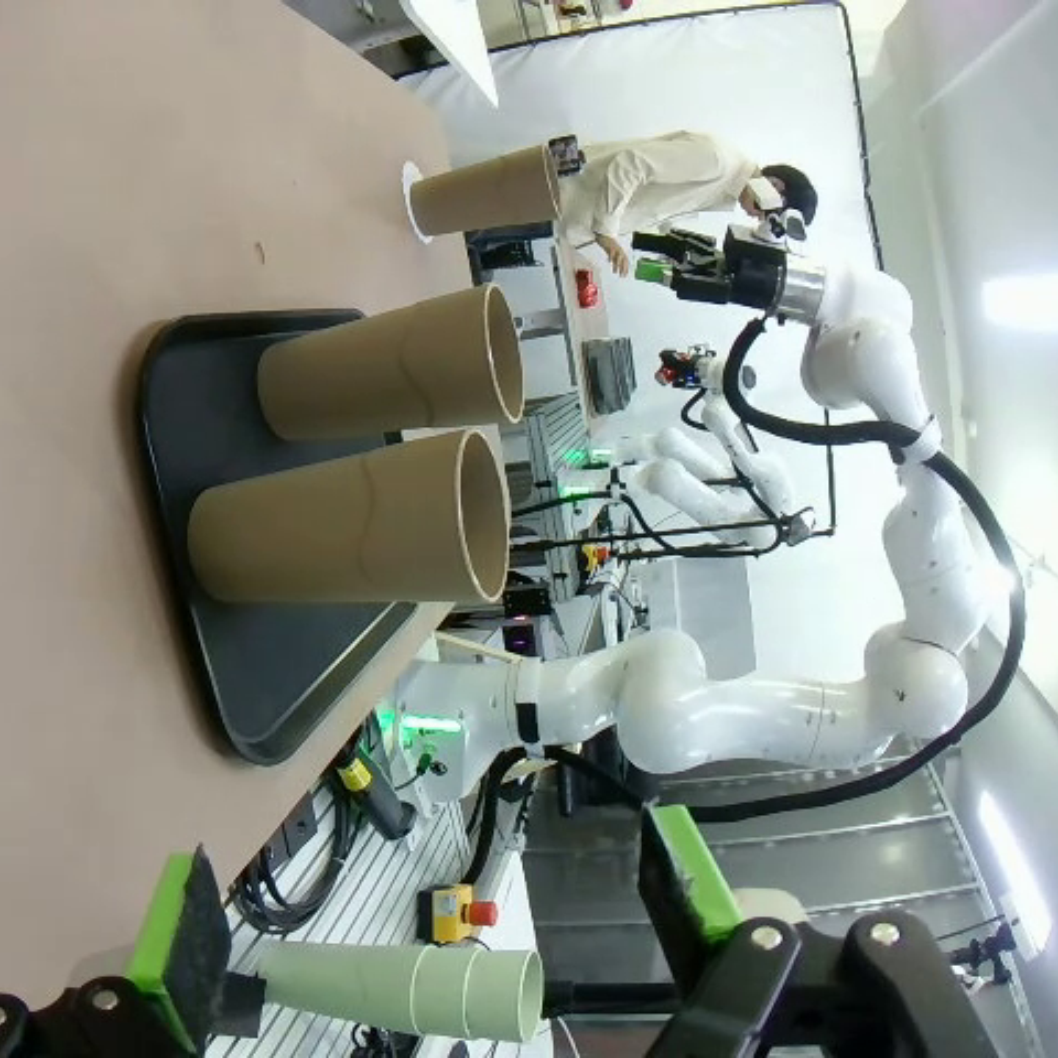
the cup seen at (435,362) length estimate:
6.6 inches
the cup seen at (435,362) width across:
2.8 inches
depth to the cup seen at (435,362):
17.8 inches
